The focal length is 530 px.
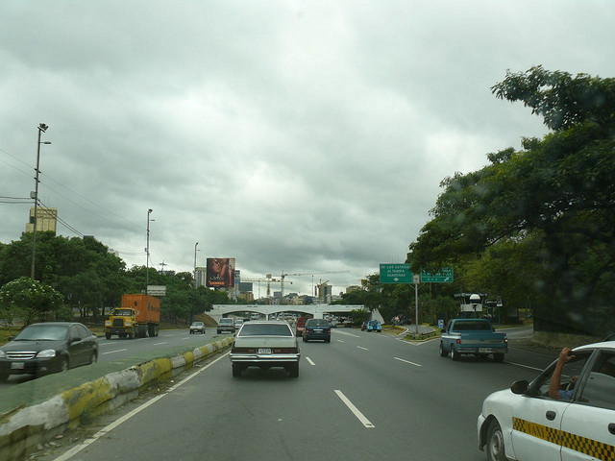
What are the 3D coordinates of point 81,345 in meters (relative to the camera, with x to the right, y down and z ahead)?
(-6.50, 3.30, 15.30)

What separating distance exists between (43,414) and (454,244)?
1971 cm

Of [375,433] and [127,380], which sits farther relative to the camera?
[127,380]

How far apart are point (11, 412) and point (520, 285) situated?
2867 centimetres

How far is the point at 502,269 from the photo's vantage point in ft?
101

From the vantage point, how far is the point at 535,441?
4836 millimetres

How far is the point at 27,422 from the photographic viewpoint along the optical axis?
6.43m

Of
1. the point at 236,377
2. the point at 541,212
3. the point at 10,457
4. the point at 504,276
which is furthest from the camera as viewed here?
the point at 504,276

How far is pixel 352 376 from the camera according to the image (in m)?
15.2

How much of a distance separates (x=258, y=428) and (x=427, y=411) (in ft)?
11.2

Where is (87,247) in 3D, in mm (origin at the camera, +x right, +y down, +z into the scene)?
(-29369, 2249, 71250)

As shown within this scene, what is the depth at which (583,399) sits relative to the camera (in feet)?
14.6

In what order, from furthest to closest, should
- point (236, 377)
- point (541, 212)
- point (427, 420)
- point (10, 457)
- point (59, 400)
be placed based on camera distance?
1. point (541, 212)
2. point (236, 377)
3. point (427, 420)
4. point (59, 400)
5. point (10, 457)

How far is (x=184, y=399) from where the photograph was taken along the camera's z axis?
10867 mm

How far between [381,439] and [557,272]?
62.3ft

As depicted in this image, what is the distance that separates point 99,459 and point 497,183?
557 inches

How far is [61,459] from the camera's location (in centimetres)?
635

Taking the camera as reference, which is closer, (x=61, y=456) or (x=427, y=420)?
(x=61, y=456)

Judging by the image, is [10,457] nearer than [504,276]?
Yes

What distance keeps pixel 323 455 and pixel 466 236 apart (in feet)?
47.5

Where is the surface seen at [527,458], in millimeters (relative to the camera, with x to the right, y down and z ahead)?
(2053, 2134, 4980)

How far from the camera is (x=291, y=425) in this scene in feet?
27.6

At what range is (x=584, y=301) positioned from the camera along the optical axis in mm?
25641
